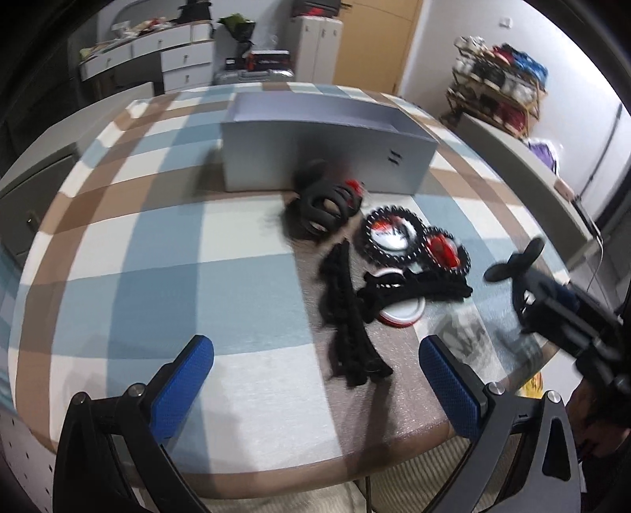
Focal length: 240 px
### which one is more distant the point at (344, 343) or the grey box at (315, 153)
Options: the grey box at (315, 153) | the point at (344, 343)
the grey box at (315, 153)

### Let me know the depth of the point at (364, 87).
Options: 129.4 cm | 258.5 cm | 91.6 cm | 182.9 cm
182.9 cm

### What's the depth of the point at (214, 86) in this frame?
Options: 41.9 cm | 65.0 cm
41.9 cm

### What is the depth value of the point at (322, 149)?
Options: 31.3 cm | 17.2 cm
17.2 cm

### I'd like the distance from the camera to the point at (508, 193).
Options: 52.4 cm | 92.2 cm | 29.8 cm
29.8 cm

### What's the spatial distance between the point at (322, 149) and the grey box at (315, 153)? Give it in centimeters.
0.7 cm

